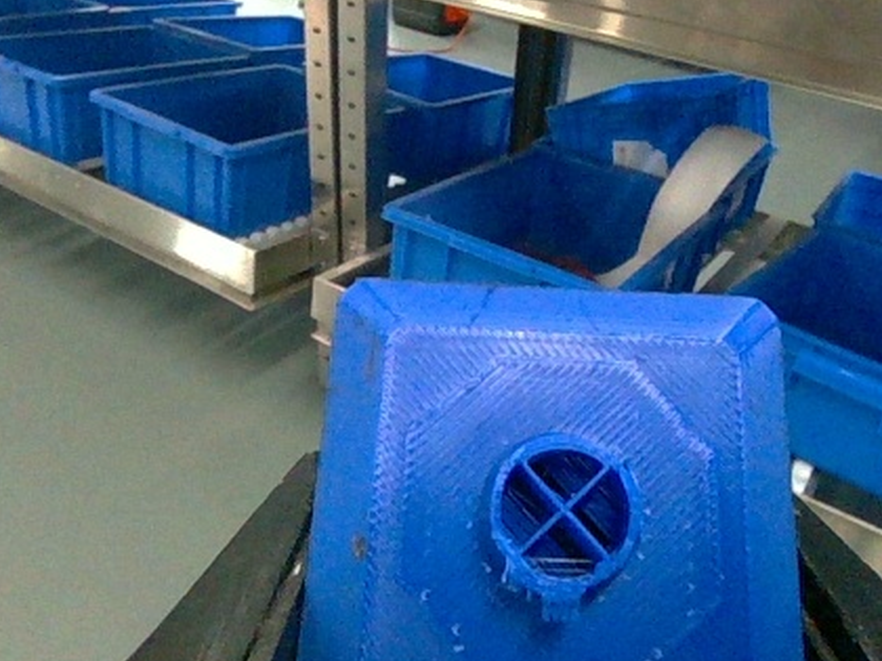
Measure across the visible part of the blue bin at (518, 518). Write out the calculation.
Physical span ≈ 4.2 cm
Edge pixels: (313, 518), (790, 518)
Span in pixels = 790 - 313 = 477 px
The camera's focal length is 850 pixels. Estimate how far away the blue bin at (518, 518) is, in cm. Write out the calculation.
Depth = focal length × physical span / span in pixels = 850 × 4.2 / 477 = 7.5 cm
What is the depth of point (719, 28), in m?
0.764
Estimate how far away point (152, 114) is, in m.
1.370
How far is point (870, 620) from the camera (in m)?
0.068
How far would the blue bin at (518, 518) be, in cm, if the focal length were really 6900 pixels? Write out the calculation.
Depth = focal length × physical span / span in pixels = 6900 × 4.2 / 477 = 60.8 cm
